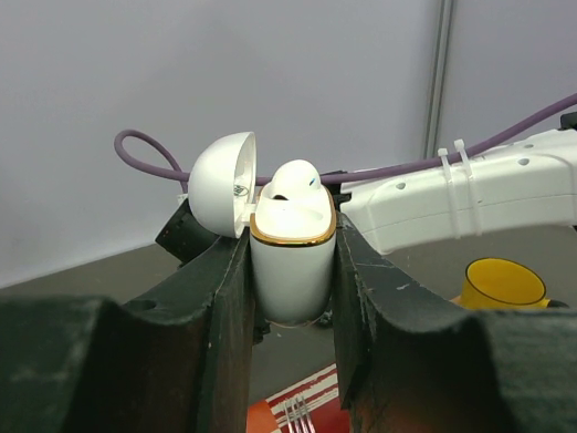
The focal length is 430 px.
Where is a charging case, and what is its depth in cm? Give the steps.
Pixel: (291, 217)
Edges: (218, 141), (329, 297)
Span in the image = sqrt((329 - 218)^2 + (297 - 141)^2) = 191 px
True span: about 5.2 cm
Distance = focal length * true span / span in the image = 430 * 5.2 / 191 = 11.7 cm
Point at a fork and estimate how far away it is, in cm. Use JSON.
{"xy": [299, 404], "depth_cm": 44.4}
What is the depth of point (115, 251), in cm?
74.8
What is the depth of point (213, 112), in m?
0.77
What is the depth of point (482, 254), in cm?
71.1
